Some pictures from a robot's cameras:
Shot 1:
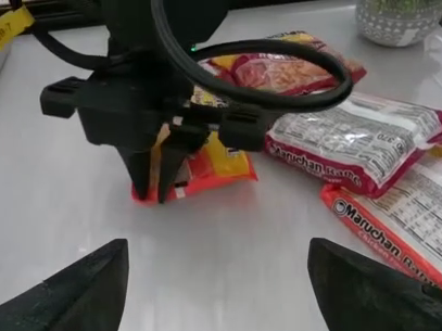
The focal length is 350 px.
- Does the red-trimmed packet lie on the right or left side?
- Right.
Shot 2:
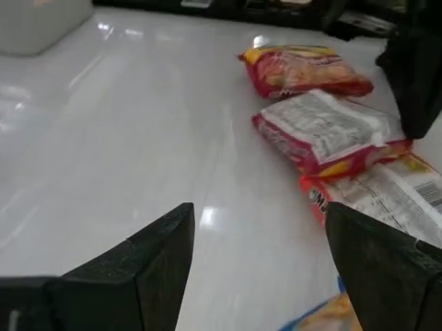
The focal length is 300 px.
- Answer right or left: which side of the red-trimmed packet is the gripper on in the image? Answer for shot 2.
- Left.
